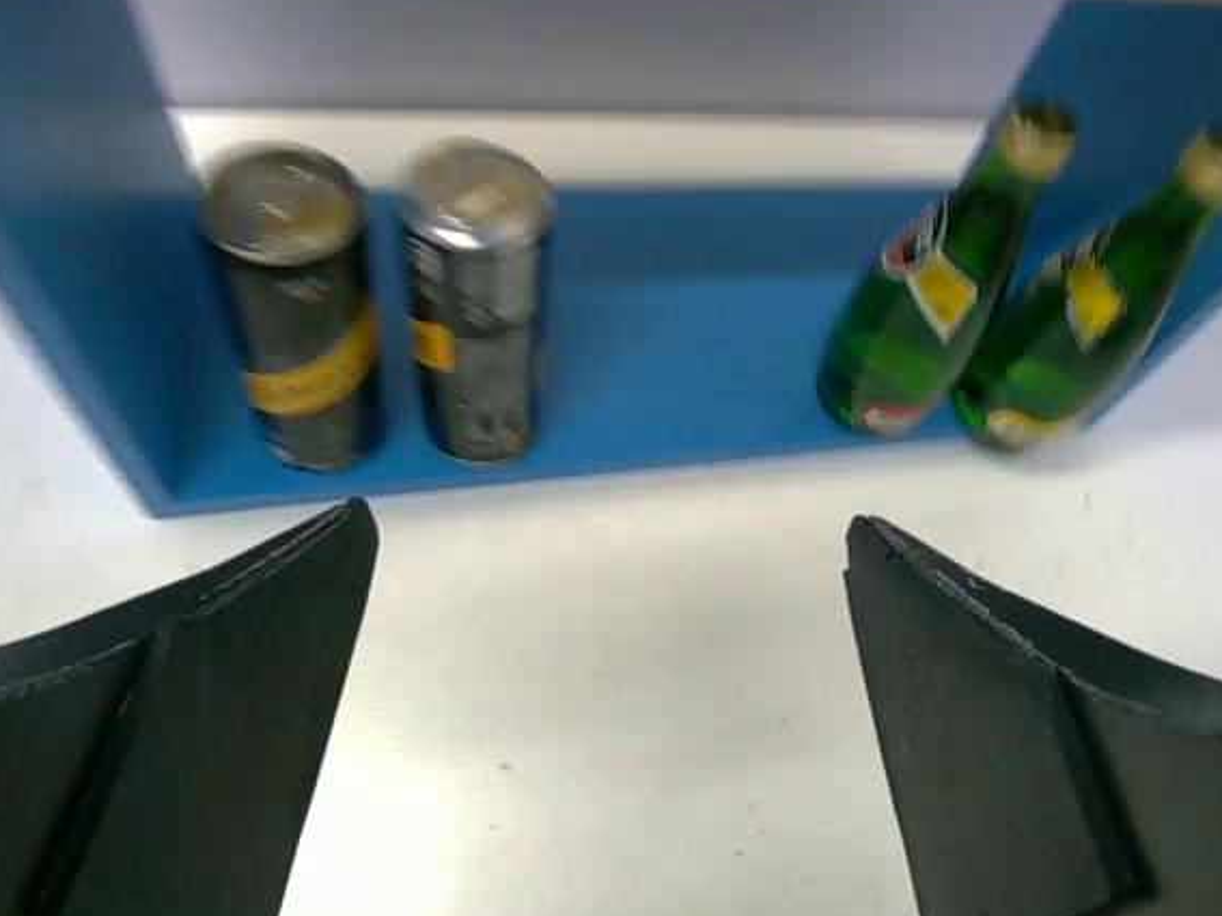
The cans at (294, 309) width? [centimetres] 4.7
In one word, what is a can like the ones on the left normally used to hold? Drinks
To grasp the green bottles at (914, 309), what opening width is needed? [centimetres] 5.0
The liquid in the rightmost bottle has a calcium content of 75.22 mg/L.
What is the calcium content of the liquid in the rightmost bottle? 75.22 mg/L
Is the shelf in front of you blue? Yes, the shelf is blue.
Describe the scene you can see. A blue shelf unit stands on a pale surface, with two dark cans with yellow-orange bands on the left and two green bottles on the right. The middle of the shelf is empty. Two dark gripper fingers reach in from the lower corners of the view.
